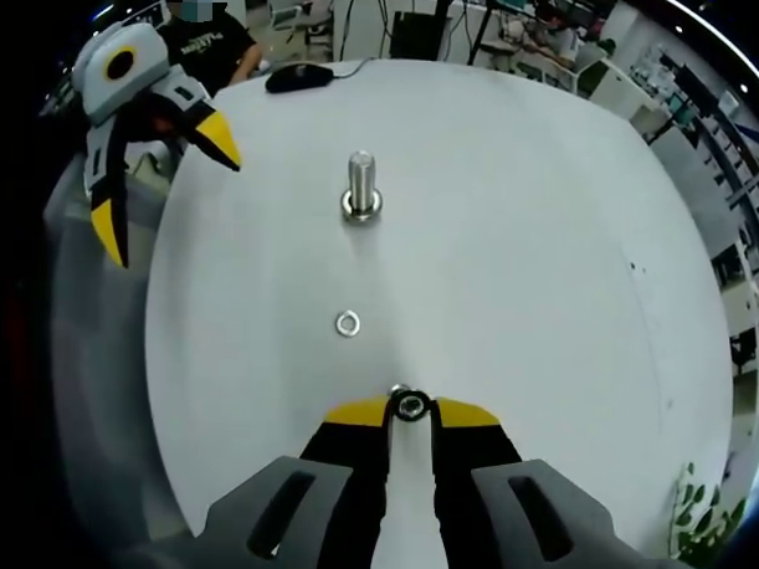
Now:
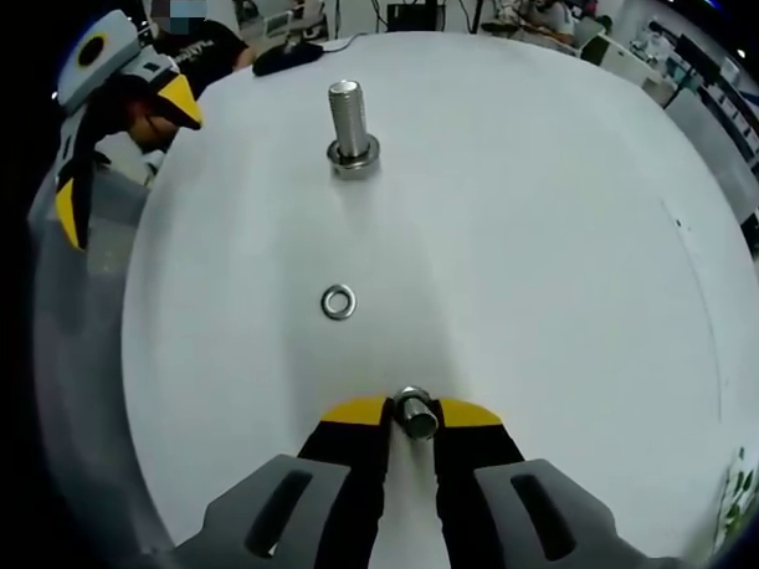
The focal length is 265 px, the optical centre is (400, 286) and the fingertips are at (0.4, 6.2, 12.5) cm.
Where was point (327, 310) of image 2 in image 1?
[338, 329]
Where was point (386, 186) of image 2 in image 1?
[388, 229]
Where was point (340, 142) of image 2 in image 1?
[352, 195]
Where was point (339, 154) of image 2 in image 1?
[350, 206]
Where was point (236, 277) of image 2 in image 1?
[260, 298]
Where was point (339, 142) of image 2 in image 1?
[351, 194]
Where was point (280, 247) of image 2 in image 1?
[299, 277]
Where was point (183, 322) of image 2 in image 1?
[209, 331]
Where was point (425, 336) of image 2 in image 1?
[419, 351]
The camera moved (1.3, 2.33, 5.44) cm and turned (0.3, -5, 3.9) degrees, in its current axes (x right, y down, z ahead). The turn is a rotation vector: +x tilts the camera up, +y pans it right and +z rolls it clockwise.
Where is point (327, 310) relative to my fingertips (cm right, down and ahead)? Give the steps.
Same point in image 1: (338, 329)
Lens distortion: small
Corrected for the turn = (338, 329) rotated by (-0.3, 5, -3.9) degrees = (365, 333)
Disparity in x = 365 - 327 = 38 px
Pixels from centre = 365 - 400 = -35 px
Depth = (focal length * move right - pixels from centre * move ahead) / disparity = (265 * 1.3 - (-35) * 5.44) / 38 = (344.5 - (-190.4)) / 38 = 534.9 / 38 = 14.1 cm
Right of the camera ~ -4.1 cm
Down from the camera ~ 1.3 cm
Offset = (right, down, depth) - fingertips = (-4.1, 1.3, 14.1) - (0.4, 6.2, 12.5) = (-4.5, -4.9, 1.6) cm
Between the fingers? no
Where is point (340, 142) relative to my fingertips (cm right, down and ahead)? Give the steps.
Same point in image 1: (352, 195)
Lens distortion: too large to triangulate
Depth by eye ~ 14.5 cm
Right of the camera ~ -3.7 cm
Down from the camera ~ -9.0 cm
Offset = (right, down, depth) - fingertips = (-3.7, -9.0, 14.5) - (0.4, 6.2, 12.5) = (-4.1, -15.2, 2.0) cm
Between the fingers? no
